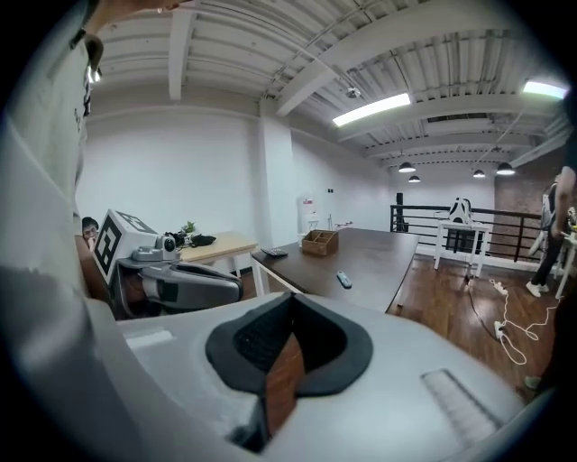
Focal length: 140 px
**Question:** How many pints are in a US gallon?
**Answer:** 8 pints

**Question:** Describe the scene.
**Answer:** This is a wide fisheye view of a white-walled room with a wooden floor and a beamed ceiling. A long dark table stands in the middle with a few items on it, and a railing runs along the far side. Parts of people can be seen near the edges, and white cables lie on the floor at the right.

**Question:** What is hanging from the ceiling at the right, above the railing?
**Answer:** Dark pendant lamps

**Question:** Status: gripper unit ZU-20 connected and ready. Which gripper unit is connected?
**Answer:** The connected gripper unit is ZU-20.

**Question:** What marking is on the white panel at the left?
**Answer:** A black-and-white square marker pattern

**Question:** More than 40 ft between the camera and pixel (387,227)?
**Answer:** No

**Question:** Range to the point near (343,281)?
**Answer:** About 1.6 ft

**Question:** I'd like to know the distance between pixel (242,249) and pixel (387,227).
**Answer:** About 21.3 ft

